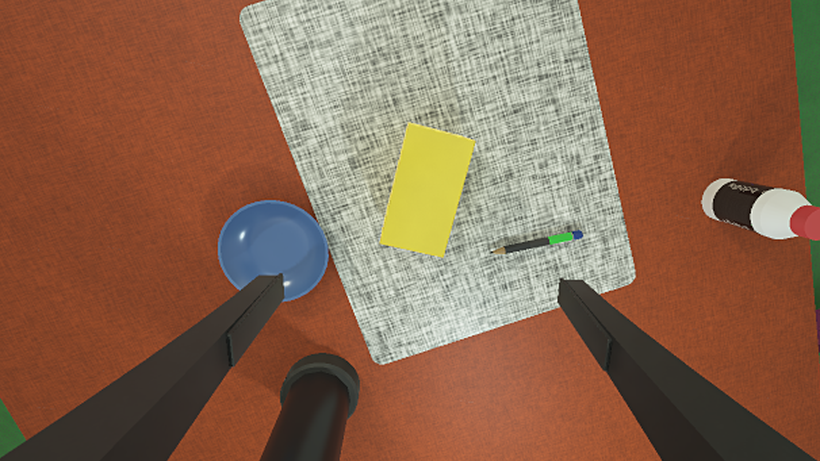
Distance of the bowl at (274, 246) from the lens? Answer: around 0.396 meters
The bottle is on the left or the right of the end effector? Answer: right
The gripper tips — how far from the pencil? Answer: around 0.311 meters
If we only count the gripper's forward direction, how far is the bottle from the fingertips? Answer: around 0.217 meters
